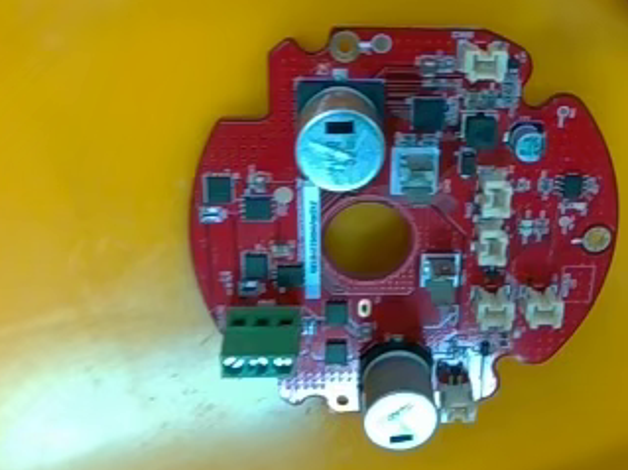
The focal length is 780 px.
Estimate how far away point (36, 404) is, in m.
0.170
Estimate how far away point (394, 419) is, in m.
0.163
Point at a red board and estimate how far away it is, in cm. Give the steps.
Pixel: (548, 227)
Edge pixels: (191, 220), (617, 220)
Size in pixels = 617 − 191 = 426 px
Physical size ≈ 9.1 cm
Depth = focal length × physical size / size in pixels = 780 × 9.1 / 426 = 16.7 cm
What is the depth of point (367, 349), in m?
0.175
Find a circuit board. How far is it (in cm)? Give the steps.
Pixel: (504, 223)
Edge pixels: (209, 138), (588, 306)
Size in pixels = √((588 − 209)² + (306 − 138)²) = 415 px
Physical size ≈ 9.2 cm
Depth = focal length × physical size / size in pixels = 780 × 9.2 / 415 = 17.3 cm
